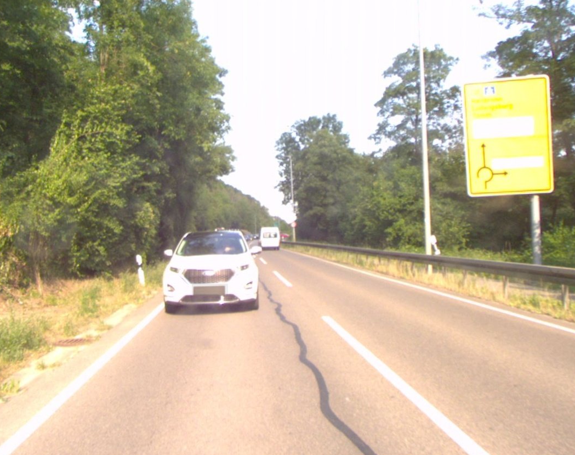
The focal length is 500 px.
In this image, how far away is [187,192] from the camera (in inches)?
1346

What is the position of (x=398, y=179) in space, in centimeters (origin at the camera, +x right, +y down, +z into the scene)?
(759, -334, 3677)

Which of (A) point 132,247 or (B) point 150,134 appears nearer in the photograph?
(A) point 132,247

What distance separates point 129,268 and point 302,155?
56204 mm

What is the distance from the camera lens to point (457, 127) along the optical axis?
39229mm

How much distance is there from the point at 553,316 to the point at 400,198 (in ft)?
78.5

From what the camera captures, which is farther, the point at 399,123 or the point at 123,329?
the point at 399,123

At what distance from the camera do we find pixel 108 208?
47.8ft

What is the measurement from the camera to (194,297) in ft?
30.1

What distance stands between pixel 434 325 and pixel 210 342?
12.6 feet

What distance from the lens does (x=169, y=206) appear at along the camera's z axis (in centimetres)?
2437

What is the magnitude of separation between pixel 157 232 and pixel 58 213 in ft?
36.5

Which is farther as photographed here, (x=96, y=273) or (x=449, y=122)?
(x=449, y=122)

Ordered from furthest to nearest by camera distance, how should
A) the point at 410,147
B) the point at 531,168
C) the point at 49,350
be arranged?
1. the point at 410,147
2. the point at 531,168
3. the point at 49,350

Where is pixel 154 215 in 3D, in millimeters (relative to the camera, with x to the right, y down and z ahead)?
(-5873, -486, 21155)

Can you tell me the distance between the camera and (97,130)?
1381 centimetres

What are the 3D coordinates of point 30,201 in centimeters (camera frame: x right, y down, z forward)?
(-584, -58, 1069)

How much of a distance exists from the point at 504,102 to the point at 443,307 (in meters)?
7.45

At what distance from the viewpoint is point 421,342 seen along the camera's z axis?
7.60 metres

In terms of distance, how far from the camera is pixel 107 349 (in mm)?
7251

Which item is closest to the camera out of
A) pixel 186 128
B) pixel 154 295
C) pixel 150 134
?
pixel 154 295

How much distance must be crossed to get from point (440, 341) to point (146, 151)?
16.7 meters

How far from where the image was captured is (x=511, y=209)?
42.7 metres
